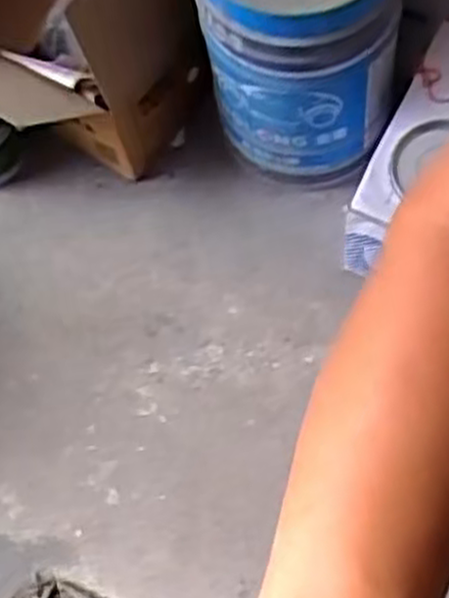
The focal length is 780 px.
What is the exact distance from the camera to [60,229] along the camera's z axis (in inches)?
51.60

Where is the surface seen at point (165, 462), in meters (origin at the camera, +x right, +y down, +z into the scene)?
(-0.084, 0.233, 1.104)

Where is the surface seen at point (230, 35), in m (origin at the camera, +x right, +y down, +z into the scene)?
(0.012, -0.304, 1.025)

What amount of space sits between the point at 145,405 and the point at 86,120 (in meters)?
0.399

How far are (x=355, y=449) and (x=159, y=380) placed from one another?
909 millimetres

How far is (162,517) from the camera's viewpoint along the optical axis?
1.072m

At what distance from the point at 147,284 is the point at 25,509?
0.376 m

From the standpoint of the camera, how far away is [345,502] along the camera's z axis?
255 mm

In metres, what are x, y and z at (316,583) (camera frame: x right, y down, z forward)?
(0.030, 0.093, 0.244)

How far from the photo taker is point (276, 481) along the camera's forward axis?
1081 millimetres

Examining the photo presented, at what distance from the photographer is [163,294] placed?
122.0cm

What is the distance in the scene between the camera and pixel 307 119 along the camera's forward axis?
1.130 m

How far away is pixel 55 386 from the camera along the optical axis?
1.181 m

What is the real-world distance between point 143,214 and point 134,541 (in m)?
0.489

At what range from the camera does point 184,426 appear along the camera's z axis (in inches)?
44.34

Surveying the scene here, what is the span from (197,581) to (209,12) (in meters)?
0.716

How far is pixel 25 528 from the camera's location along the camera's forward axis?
1085 millimetres

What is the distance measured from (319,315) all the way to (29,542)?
537 millimetres
